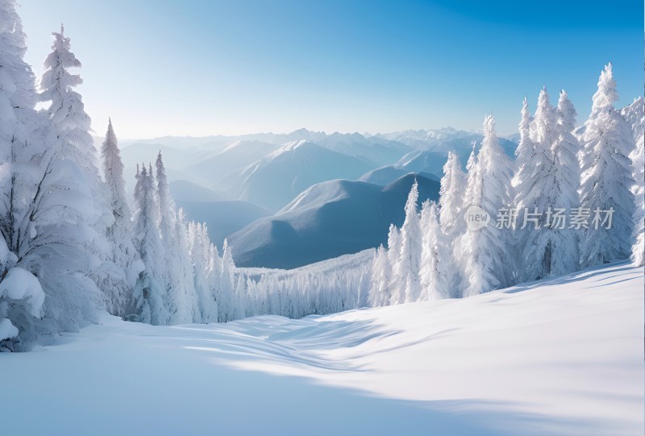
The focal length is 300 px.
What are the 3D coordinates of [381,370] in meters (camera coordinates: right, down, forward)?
(1.46, 3.74, 7.32)

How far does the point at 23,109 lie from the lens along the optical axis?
841cm

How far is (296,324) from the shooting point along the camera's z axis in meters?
27.5

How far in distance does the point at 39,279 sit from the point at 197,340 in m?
4.56

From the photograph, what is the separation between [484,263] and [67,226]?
2493cm

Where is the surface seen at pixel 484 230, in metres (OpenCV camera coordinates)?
(12.82, 0.95, 23.50)

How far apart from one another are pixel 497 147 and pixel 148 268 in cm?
2956

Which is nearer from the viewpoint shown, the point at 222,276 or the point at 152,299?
the point at 152,299

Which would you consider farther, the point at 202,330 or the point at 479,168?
the point at 479,168

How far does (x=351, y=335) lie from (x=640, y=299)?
39.1 feet

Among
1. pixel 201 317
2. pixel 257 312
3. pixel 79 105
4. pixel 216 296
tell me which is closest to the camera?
pixel 79 105

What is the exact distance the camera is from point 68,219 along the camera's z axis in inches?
320

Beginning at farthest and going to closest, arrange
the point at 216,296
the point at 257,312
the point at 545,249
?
the point at 257,312
the point at 216,296
the point at 545,249

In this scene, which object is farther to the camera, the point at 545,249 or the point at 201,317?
the point at 201,317

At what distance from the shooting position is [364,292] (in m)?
76.2

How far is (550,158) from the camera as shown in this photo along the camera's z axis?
856 inches

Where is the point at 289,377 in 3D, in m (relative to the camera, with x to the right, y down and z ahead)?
(-0.66, 3.13, 5.84)

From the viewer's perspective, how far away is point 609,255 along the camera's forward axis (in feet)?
63.6

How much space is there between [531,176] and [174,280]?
101 feet

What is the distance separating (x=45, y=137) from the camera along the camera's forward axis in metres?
8.59

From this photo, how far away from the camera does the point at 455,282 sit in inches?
1045

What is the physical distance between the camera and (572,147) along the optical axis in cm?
2106

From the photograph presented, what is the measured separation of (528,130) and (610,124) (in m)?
4.76
